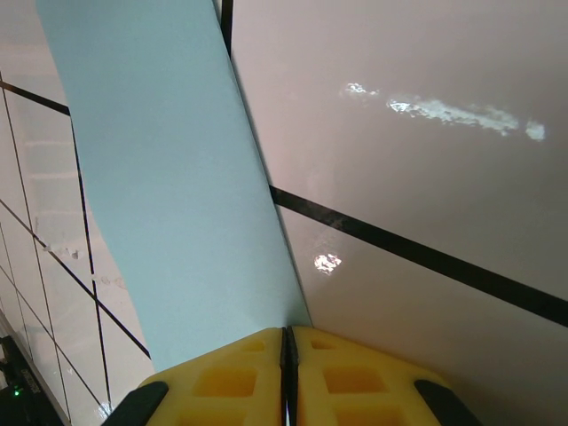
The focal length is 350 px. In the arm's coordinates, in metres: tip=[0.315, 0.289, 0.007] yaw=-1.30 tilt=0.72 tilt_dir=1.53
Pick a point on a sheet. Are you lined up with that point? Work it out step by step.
Sheet: pixel (168, 195)
Going straight down, the gripper lands at: (295, 343)
Offset right in the picture ≈ -0.052 m
Offset up in the picture ≈ 0.035 m
Picture right, in the arm's axes = (cos(yaw), sin(yaw)) = (cos(-1.30), sin(-1.30)) = (0.267, -0.964)
Picture up, in the arm's axes = (-sin(yaw), cos(yaw)) = (0.964, 0.267)
Move = offset right × picture right + offset up × picture up = -0.052 × (0.267, -0.964) + 0.035 × (0.964, 0.267) = (0.020, 0.059) m
New position = tip + move = (0.315, 0.289) + (0.020, 0.059) = (0.335, 0.348) m
Length of the move = √(0.020² + 0.059²) = 0.062 m
Lined up (within 0.02 m)? 0.062 ≥ 0.02, so no
